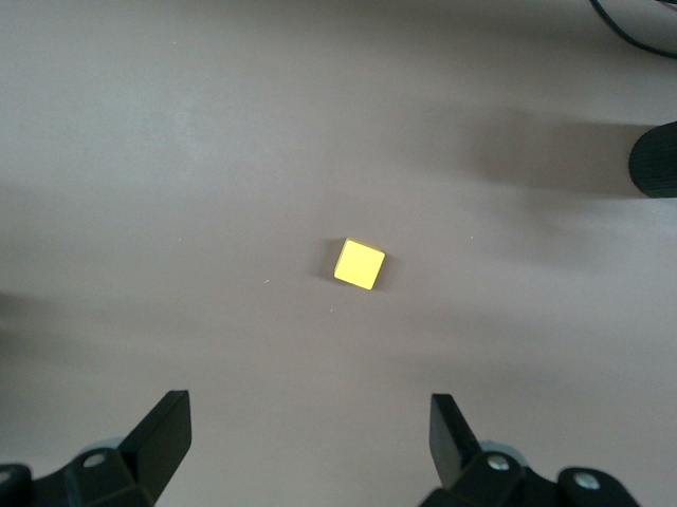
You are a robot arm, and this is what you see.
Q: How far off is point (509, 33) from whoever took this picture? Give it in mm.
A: ~523 mm
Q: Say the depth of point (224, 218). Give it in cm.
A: ~55.1 cm
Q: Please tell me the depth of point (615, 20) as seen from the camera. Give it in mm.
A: ~522 mm
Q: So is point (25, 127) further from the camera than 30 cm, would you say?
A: yes
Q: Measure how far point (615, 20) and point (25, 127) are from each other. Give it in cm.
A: ~77.9 cm
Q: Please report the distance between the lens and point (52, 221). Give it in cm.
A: ~55.0 cm
